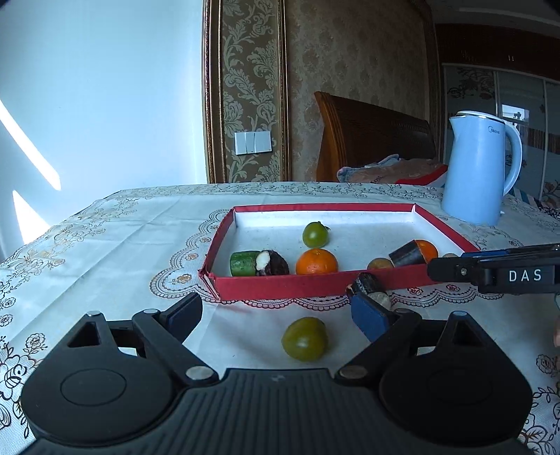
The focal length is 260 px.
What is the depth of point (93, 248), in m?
0.35
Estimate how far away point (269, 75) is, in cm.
98.5
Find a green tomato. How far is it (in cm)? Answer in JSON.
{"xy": [315, 235], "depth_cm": 33.5}
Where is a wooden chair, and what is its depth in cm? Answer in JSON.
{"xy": [371, 137], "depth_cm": 148.8}
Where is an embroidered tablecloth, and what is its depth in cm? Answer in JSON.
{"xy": [116, 245], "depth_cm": 36.2}
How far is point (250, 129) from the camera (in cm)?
101.1
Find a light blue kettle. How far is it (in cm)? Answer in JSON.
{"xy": [480, 172], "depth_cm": 40.4}
